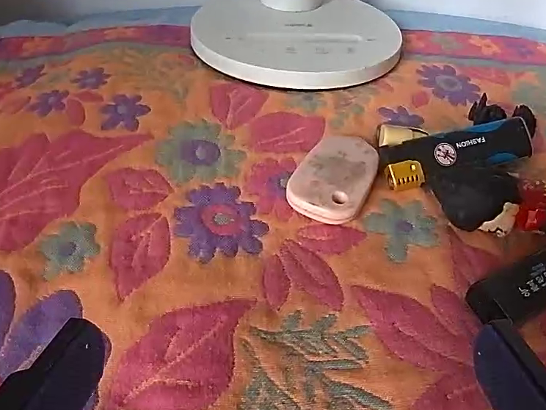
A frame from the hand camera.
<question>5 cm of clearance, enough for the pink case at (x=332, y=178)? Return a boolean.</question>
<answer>True</answer>
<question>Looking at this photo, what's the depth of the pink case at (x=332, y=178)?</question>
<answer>Approximately 0.202 m.</answer>
